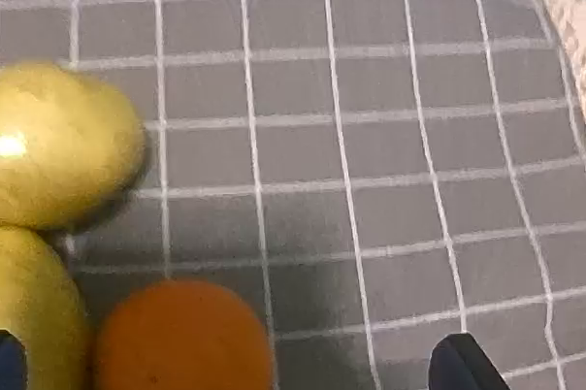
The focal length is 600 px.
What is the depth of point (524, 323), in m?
0.232
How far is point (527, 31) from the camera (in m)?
0.281
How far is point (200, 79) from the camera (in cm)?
27.6
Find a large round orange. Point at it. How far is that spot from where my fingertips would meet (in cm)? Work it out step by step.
Where the fingertips would meet: pixel (234, 350), depth ≈ 12.9 cm
Large round orange: pixel (181, 356), depth ≈ 18.1 cm
Ahead = object depth - fingertip depth = 18.1 - 12.9 = 5.2 cm
Right of the fingertips ≈ -1.6 cm
Down from the fingertips ≈ 1.7 cm
Distance = √(ahead² + right² + down²) = √(5.2² + (-1.6)² + 1.7²) = 5.7 cm
